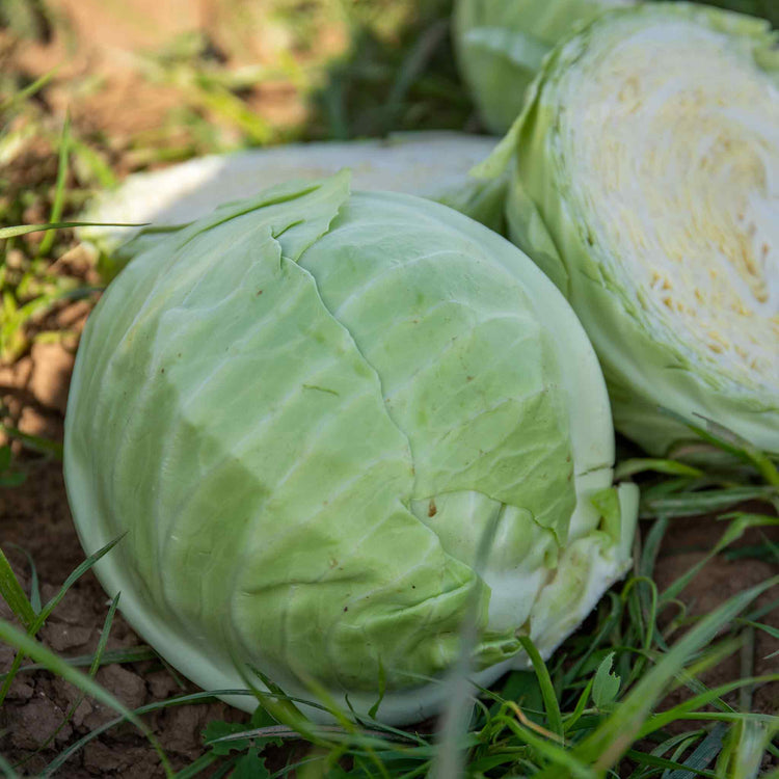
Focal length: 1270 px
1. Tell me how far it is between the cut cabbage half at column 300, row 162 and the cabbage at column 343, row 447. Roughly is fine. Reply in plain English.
The cut cabbage half at column 300, row 162 and the cabbage at column 343, row 447 are 24 cm apart.
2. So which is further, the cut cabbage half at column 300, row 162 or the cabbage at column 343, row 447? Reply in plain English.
Between the cut cabbage half at column 300, row 162 and the cabbage at column 343, row 447, the greater distance from the camera belongs to the cut cabbage half.
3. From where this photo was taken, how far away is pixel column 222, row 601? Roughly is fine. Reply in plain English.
From where the picture was taken, pixel column 222, row 601 is about 39 cm away.
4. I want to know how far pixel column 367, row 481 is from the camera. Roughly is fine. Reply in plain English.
Looking through the camera, pixel column 367, row 481 is about 37 cm away.
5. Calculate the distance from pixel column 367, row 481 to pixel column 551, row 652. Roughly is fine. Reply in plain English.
Measured point to point, pixel column 367, row 481 and pixel column 551, row 652 are 10 cm apart.
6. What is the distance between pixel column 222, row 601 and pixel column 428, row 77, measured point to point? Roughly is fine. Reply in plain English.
From pixel column 222, row 601 to pixel column 428, row 77 it is 40 cm.
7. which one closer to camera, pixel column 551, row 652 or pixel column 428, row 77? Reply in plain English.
Depth-wise, of pixel column 551, row 652 and pixel column 428, row 77, the nearer is pixel column 551, row 652.
